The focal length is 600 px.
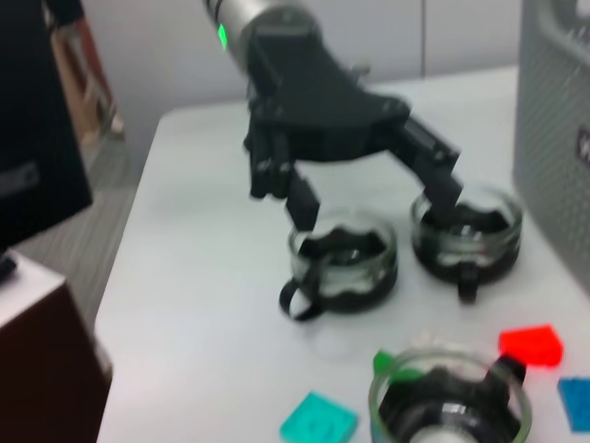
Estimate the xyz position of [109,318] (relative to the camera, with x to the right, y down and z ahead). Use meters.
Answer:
(-0.134, 0.070, 0.442)

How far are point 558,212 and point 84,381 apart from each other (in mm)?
746

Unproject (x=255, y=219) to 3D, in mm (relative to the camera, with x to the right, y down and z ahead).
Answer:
(-34, -1, 526)

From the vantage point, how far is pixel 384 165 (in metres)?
0.578

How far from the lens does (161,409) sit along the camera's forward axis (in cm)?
36.5

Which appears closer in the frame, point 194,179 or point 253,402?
point 253,402

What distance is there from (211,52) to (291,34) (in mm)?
388

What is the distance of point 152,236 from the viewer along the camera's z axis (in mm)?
524

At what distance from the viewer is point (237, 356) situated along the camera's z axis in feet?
1.291

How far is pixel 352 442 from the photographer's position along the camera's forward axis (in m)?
0.330

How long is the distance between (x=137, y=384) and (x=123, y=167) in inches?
79.29

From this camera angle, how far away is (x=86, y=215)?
2.044 m

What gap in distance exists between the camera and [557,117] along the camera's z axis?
0.395 m

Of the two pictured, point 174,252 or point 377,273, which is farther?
point 174,252

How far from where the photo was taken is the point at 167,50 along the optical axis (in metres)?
0.740

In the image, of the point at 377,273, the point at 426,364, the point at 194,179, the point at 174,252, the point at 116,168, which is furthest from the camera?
the point at 116,168

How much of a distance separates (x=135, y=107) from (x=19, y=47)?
17.3cm

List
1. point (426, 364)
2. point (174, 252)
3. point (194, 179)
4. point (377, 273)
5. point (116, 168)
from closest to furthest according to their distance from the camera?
point (426, 364) → point (377, 273) → point (174, 252) → point (194, 179) → point (116, 168)

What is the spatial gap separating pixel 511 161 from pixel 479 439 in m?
0.308

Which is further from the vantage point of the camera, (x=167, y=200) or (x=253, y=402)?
(x=167, y=200)

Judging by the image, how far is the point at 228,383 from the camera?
0.376m

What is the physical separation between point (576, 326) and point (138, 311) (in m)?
0.297

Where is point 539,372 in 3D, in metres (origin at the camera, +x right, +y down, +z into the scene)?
(0.143, 0.088, 0.355)
